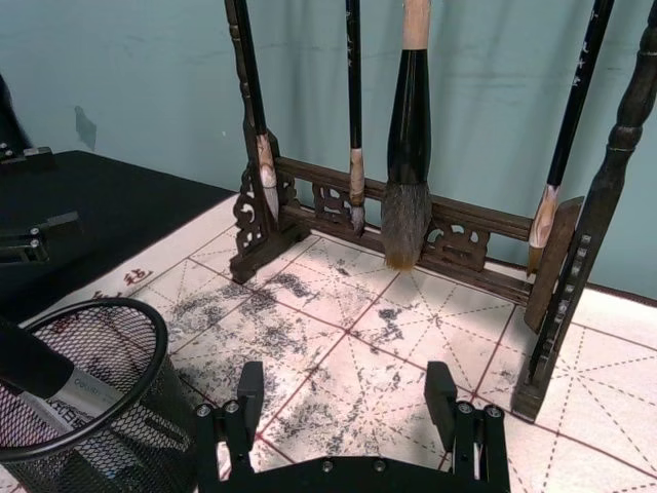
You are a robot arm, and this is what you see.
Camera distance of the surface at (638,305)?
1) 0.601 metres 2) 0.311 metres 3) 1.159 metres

2

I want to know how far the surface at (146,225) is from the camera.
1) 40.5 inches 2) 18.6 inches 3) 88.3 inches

2

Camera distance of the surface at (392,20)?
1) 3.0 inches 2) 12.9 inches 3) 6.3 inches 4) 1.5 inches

2

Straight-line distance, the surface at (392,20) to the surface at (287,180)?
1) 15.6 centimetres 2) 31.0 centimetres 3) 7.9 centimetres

1

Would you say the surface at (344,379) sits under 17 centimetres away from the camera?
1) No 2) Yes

1

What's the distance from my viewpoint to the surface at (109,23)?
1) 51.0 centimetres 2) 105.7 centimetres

1

